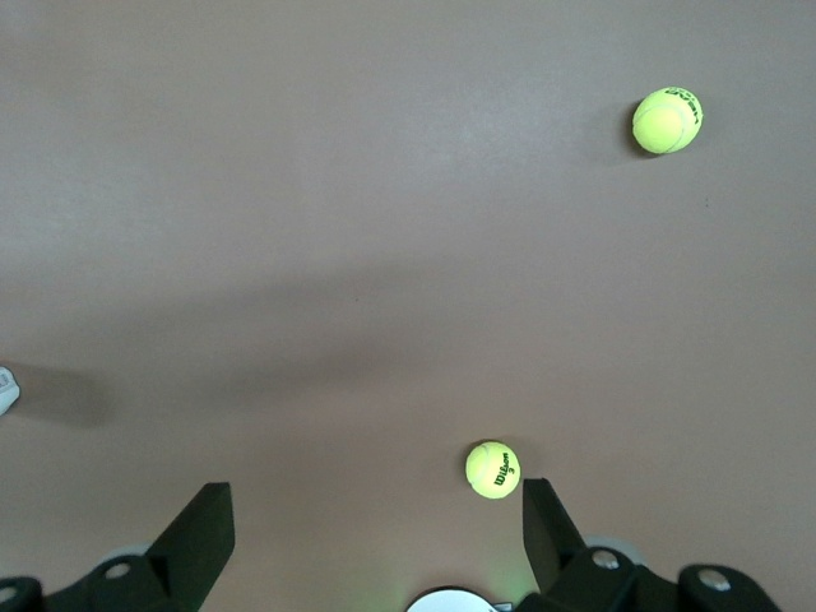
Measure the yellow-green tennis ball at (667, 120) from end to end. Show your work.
Real span ≈ 6.5 cm
Opposite edges: (657, 90), (677, 149)
Span in pixels = √((677 - 657)² + (149 - 90)²) = 62 px
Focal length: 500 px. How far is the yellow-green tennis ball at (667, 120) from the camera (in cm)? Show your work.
Depth = focal length × real span / span in pixels = 500 × 6.5 / 62 = 52.4 cm
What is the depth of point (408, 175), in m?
0.58
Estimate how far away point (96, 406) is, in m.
0.66
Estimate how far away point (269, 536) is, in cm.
69.9
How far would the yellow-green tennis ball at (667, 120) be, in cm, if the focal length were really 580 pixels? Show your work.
Depth = focal length × real span / span in pixels = 580 × 6.5 / 62 = 60.8 cm
